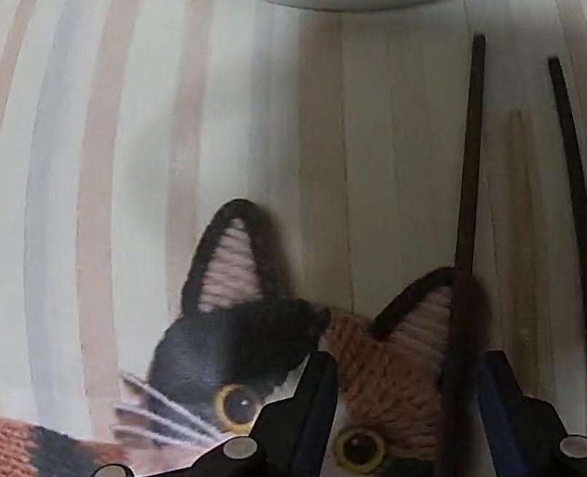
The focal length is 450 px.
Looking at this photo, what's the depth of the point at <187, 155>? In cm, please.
roughly 14.0 cm
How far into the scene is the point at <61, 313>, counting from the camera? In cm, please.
roughly 14.2 cm
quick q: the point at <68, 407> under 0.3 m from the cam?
yes
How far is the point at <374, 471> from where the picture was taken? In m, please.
roughly 0.120 m
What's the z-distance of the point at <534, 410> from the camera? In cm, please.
roughly 7.8 cm
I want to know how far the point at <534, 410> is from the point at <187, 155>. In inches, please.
roughly 4.8 in
